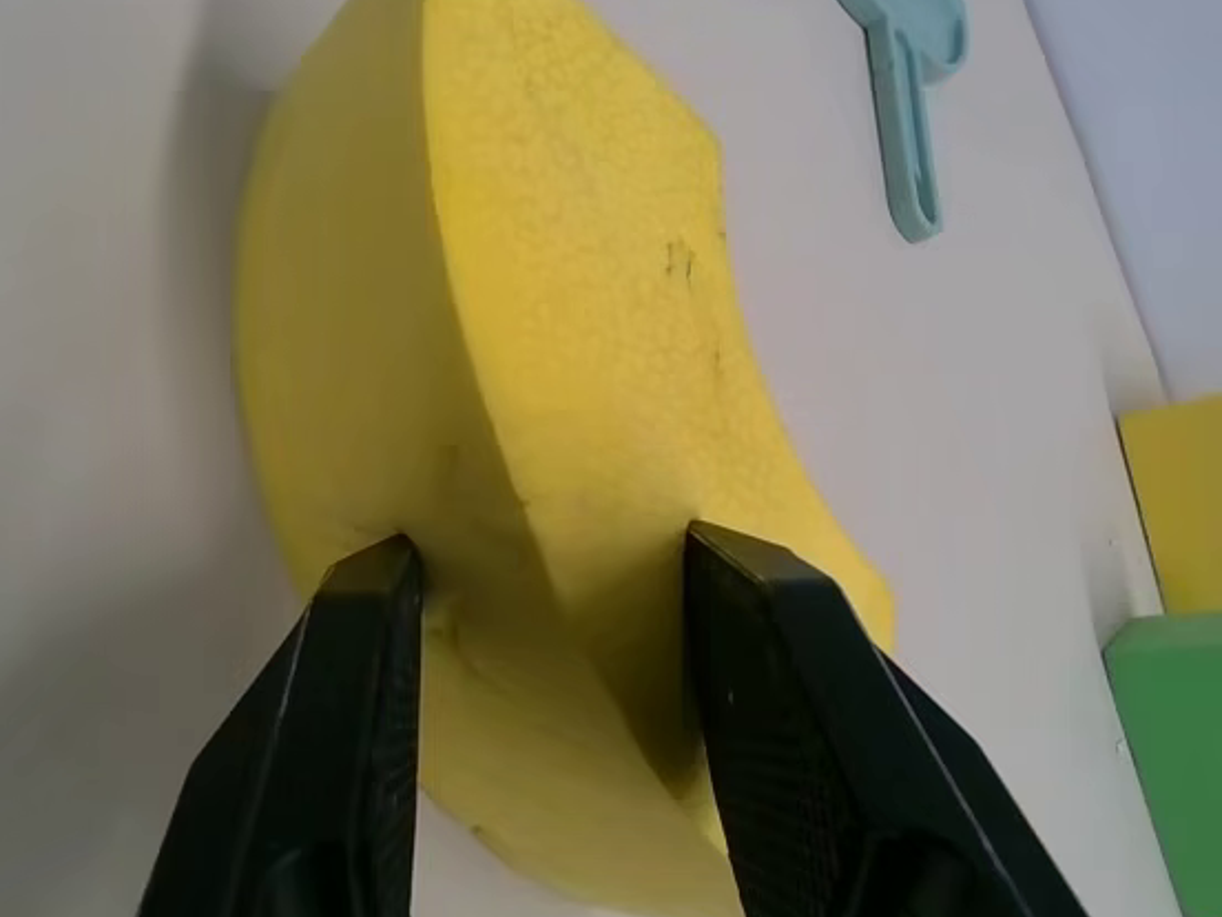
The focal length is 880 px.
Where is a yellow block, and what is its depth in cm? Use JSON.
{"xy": [496, 364], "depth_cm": 8.1}
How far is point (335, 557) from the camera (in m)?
0.101
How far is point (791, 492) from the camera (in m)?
0.120
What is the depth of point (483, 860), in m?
0.119
